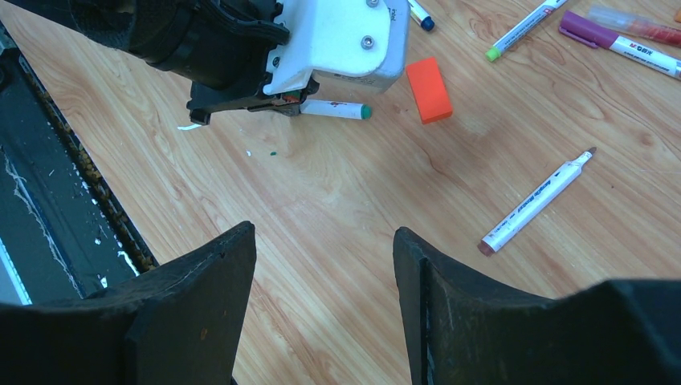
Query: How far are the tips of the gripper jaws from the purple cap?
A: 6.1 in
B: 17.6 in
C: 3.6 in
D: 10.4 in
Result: D
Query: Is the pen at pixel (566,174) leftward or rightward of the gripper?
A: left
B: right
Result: B
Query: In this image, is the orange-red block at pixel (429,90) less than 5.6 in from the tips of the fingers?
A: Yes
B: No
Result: B
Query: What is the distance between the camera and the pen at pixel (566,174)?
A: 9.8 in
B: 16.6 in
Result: A
